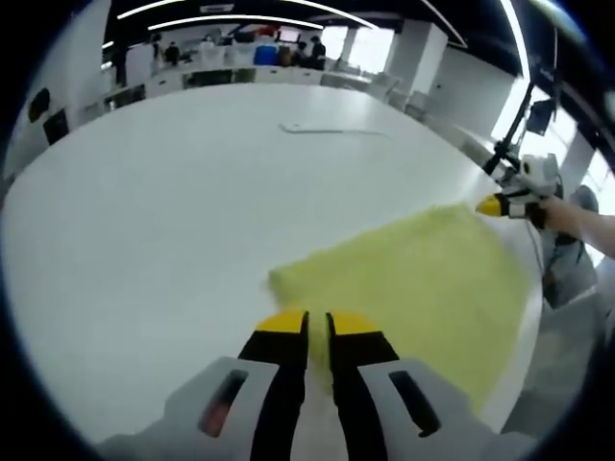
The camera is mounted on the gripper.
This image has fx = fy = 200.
what is distance of the surface at x=463, y=337 to the camera
A: 13.7 cm
B: 26.7 cm
C: 101.5 cm
D: 52.1 cm
A
From where this photo was taken, how far away is the surface at x=329, y=167?
A: 14.7 cm
B: 28.9 cm
C: 7.5 cm
B
Given the surface at x=153, y=126 and the surface at x=254, y=346, return the one closer to the camera.
A: the surface at x=153, y=126
B: the surface at x=254, y=346
B
Which is the closer of the two, the surface at x=195, y=84 or the surface at x=153, y=260?
A: the surface at x=153, y=260
B: the surface at x=195, y=84
A
